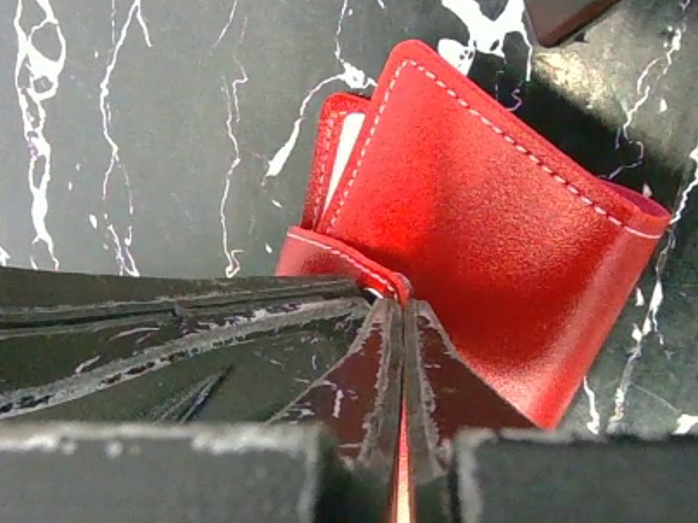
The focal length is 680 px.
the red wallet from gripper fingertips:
1 inch
